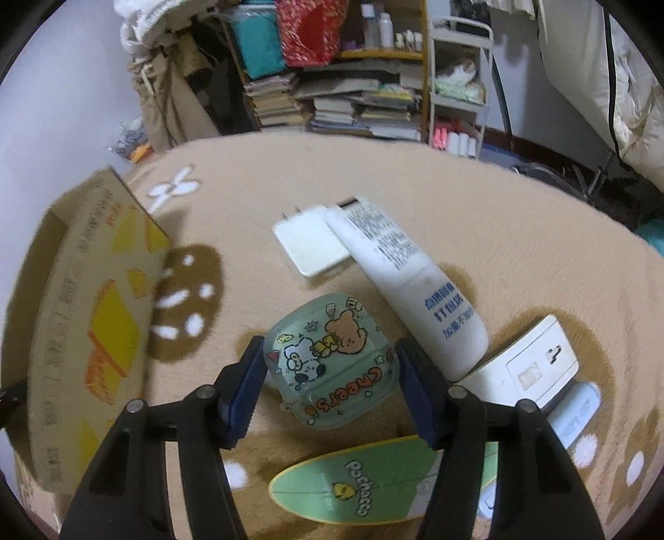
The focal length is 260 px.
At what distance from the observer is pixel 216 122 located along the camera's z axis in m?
0.88

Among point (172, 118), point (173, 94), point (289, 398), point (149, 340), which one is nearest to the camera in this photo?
point (289, 398)

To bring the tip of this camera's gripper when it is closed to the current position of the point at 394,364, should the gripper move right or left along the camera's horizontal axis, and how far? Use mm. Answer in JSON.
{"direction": "right", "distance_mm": 26}

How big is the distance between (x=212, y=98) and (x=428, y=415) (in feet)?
4.17

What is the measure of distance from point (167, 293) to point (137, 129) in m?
1.12

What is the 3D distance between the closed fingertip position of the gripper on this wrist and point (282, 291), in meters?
0.07

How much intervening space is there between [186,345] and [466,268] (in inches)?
8.70

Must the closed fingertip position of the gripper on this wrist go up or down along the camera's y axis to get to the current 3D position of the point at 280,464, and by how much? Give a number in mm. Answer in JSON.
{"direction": "down", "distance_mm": 81}

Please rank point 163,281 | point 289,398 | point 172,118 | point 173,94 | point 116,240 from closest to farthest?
point 289,398, point 116,240, point 163,281, point 173,94, point 172,118

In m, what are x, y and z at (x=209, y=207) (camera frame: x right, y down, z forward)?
(-0.129, -0.074, 0.247)

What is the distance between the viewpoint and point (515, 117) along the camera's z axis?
0.73 metres

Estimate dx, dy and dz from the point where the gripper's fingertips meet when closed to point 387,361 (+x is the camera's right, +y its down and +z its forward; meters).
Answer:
(0.023, -0.001, -0.028)

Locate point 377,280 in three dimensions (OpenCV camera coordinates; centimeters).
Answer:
(2.9, 0.3, 15.8)

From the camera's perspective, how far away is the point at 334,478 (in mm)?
112

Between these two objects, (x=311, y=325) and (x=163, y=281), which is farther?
(x=163, y=281)

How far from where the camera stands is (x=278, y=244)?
20.3cm

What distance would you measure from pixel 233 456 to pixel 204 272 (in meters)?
0.15

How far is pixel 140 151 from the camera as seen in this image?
807mm

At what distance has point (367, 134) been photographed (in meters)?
0.86

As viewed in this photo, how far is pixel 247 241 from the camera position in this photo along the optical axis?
21.3 centimetres

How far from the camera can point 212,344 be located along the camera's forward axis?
0.17m

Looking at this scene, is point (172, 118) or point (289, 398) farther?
point (172, 118)

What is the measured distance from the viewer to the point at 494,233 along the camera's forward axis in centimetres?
18.4

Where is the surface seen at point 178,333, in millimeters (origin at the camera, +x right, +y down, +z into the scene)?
(-122, 46, 177)

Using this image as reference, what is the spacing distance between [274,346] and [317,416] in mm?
36

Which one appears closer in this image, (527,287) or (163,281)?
(527,287)

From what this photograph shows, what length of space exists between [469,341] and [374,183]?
166 millimetres
